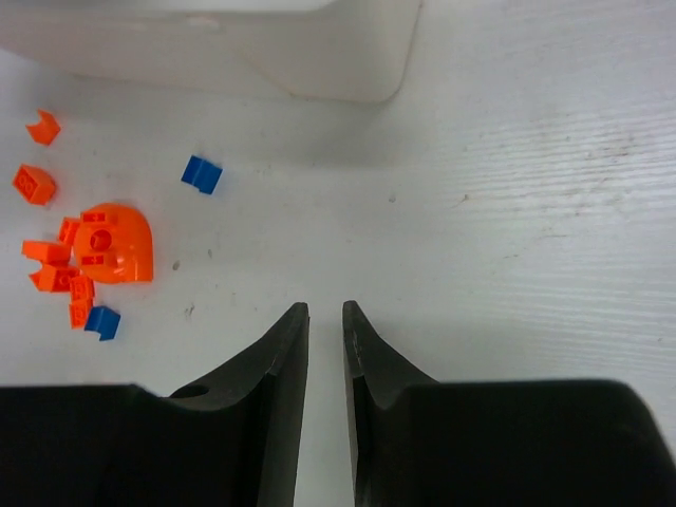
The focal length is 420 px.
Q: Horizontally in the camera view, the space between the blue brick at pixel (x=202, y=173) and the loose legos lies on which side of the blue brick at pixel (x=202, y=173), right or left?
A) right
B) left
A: B
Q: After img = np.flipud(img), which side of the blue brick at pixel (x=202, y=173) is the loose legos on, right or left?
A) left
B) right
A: A
